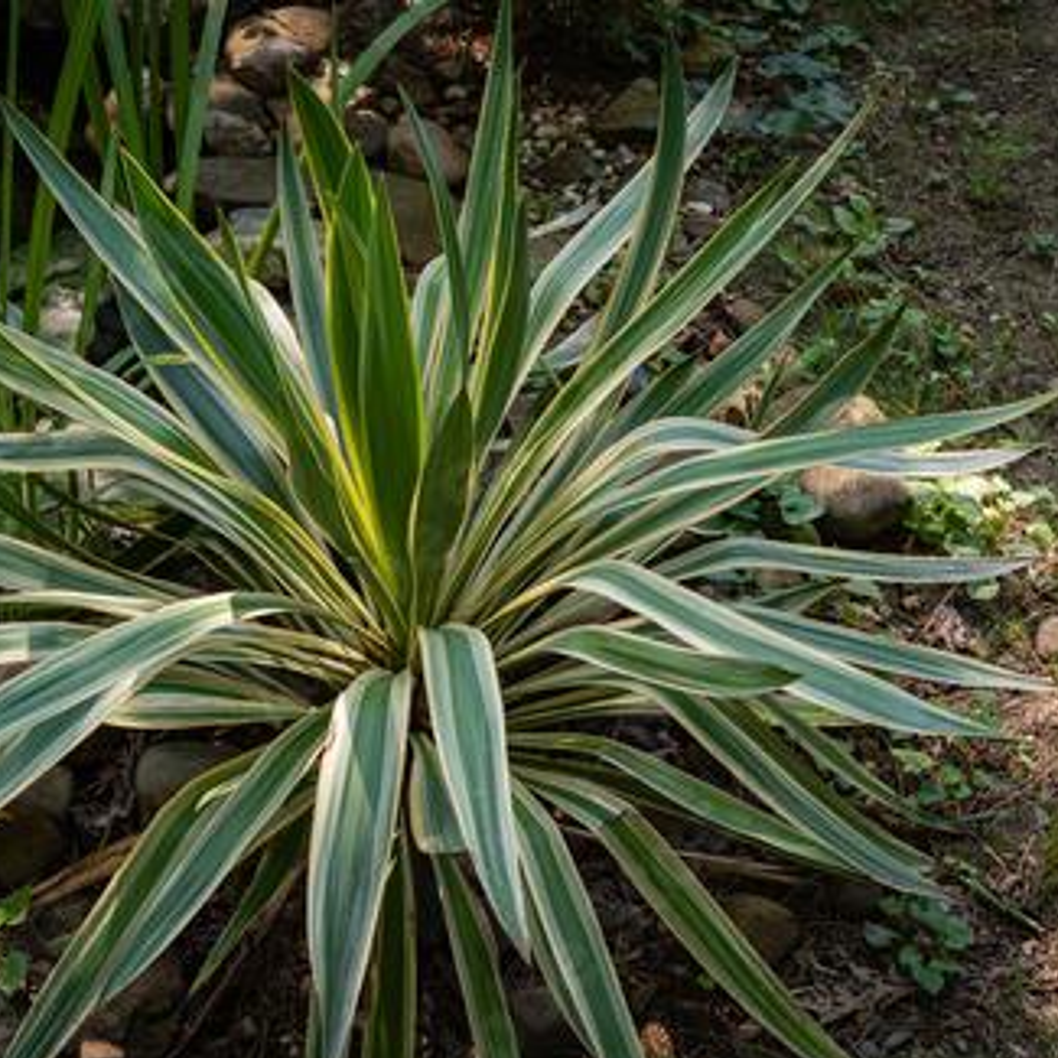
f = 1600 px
1. Compare the depth of the small green weed @ (922, 939) and the green leaf @ (353, 844). Which is farther?
The small green weed
